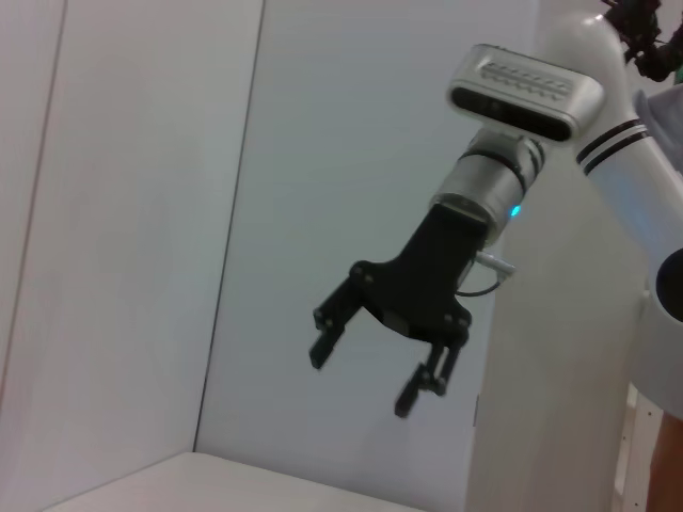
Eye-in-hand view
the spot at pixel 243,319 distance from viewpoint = 96.7 centimeters
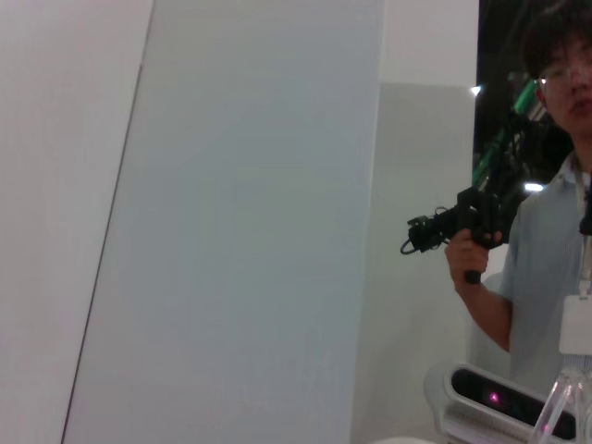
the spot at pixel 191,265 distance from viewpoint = 85.4 centimeters
